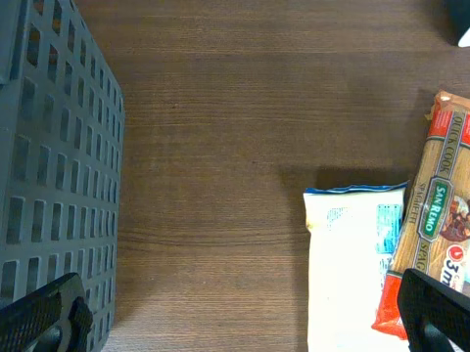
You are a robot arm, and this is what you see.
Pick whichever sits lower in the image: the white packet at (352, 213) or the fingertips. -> The fingertips
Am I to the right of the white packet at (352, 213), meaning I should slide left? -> Nope
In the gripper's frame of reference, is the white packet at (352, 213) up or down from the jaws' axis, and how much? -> Down by 0.136 m
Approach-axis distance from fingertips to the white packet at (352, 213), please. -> Approx. 0.255 m
